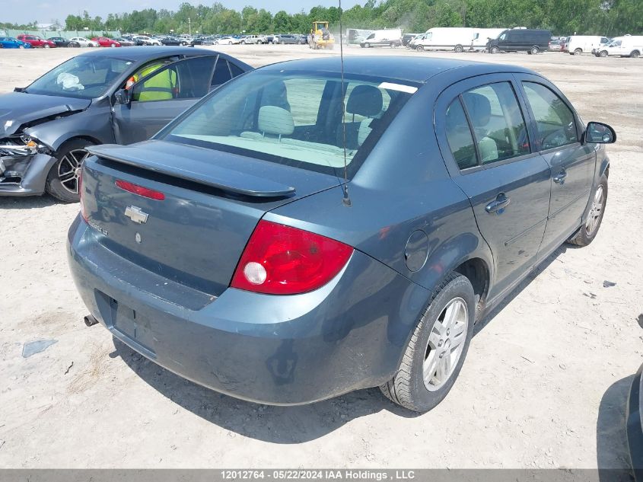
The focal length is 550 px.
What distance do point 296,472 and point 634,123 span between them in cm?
1332

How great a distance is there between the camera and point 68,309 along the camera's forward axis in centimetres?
384

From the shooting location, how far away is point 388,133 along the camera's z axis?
2559 millimetres

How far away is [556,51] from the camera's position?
190 ft

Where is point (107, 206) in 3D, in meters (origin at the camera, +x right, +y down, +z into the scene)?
(-1.06, -0.17, 2.71)

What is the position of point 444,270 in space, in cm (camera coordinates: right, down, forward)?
(58, 14, 259)

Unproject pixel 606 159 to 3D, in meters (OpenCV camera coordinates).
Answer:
(2.60, -0.74, 4.98)

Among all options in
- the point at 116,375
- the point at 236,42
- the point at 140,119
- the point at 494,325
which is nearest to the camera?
the point at 116,375

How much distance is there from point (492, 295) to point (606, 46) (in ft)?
177

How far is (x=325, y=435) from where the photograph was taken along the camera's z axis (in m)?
2.71

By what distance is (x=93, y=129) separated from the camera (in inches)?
242

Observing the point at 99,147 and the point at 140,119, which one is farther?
the point at 140,119

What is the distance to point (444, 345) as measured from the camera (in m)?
2.84

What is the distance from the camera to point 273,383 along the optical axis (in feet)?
7.16

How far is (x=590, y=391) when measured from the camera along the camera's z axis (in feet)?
10.2

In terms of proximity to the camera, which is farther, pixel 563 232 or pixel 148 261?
pixel 563 232

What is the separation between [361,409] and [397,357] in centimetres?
58

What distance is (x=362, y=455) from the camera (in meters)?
2.58

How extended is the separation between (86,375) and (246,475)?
1228 millimetres

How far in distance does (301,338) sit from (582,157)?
3.13m

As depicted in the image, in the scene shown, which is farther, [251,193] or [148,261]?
[148,261]

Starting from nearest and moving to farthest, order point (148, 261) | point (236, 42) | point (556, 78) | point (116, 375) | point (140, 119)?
point (148, 261), point (116, 375), point (140, 119), point (556, 78), point (236, 42)

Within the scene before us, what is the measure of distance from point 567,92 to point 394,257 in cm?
1888
